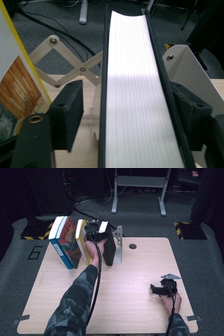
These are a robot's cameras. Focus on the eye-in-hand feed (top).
The 3D distance between the spot at (148,145) and the spot at (4,27) comes to 6 in.
The 3D distance between the spot at (27,83) and the spot at (43,70) comes to 39 in.
The 3D distance between the spot at (166,142) and the spot at (24,29) comes to 61 in.
The distance between the lens and the spot at (166,142) is 3 in.
The spot at (180,33) appears at a camera distance of 71 in.
The camera sees the spot at (43,70) at a depth of 42 in.
The estimated depth of the spot at (27,83) from the camera is 7 in.
Measured from the camera, the spot at (148,145) is 3 in away.
